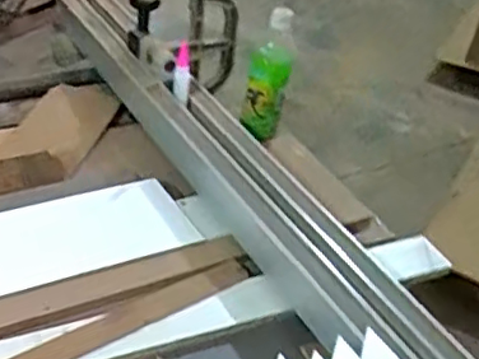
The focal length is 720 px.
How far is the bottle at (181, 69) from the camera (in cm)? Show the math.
Edge pixels: (185, 40), (181, 104)
Actual span: about 9.3 cm
Apparent span = sqrt((185 - 181)^2 + (104 - 40)^2) = 64 px
Distance from the camera = focal length * actual span / apparent span = 720 * 9.3 / 64 = 104.6 cm
